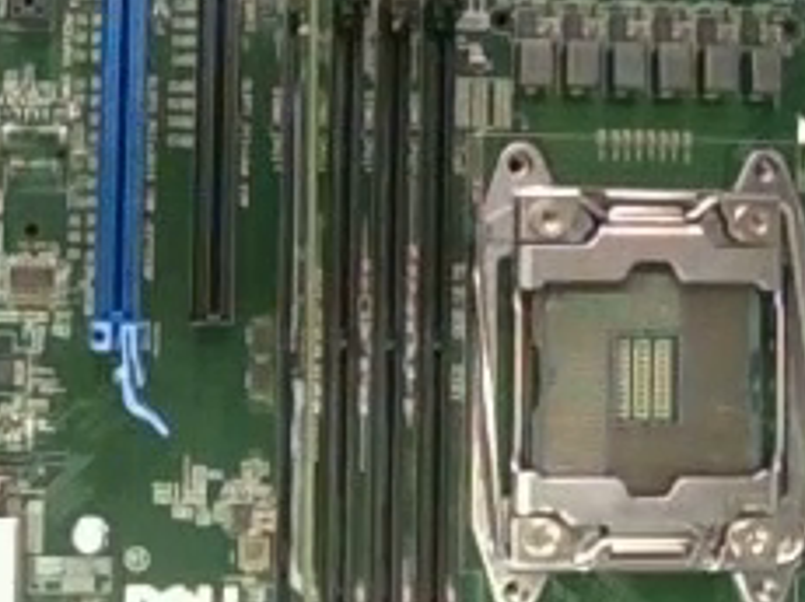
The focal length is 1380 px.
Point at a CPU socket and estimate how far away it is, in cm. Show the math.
Position in the image: (645, 404)
Edge pixels: (642, 190), (642, 568)
Span in the image = 568 - 190 = 378 px
Physical span ≈ 8.3 cm
Distance from the camera = focal length * physical span / span in the image = 1380 * 8.3 / 378 = 30.3 cm
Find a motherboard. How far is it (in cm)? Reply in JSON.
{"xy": [309, 218], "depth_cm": 30.4}
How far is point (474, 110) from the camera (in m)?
0.308
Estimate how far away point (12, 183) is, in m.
0.303
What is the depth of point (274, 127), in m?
0.306
